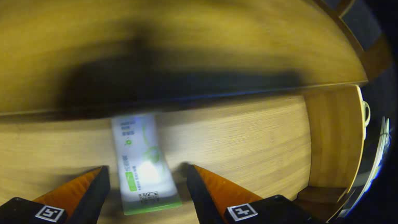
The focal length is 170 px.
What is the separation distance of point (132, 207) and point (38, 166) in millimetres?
121

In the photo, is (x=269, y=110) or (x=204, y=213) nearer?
(x=204, y=213)

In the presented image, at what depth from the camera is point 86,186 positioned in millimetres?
95

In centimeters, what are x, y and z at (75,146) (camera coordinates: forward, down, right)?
(13.4, 4.2, -12.0)

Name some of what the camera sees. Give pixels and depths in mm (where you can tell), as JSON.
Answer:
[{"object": "open drawer", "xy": [254, 145], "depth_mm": 193}, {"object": "packet", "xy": [145, 166]}, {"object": "countertop", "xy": [21, 51]}]

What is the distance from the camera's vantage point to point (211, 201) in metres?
0.10

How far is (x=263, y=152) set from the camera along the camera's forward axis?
196 mm

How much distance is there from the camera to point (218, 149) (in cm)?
17.9

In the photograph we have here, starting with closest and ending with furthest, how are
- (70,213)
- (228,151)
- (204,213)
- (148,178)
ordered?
1. (70,213)
2. (204,213)
3. (148,178)
4. (228,151)

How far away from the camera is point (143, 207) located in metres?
0.12

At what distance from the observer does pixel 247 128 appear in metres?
0.19

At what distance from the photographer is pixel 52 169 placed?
0.12 meters

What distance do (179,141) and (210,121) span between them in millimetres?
40

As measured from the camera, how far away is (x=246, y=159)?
0.19 meters

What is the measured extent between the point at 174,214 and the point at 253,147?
123mm

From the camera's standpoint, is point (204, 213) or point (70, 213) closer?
point (70, 213)

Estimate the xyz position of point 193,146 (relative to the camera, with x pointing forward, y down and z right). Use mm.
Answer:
(171, 40, -5)

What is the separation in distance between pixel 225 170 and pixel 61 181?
0.18m
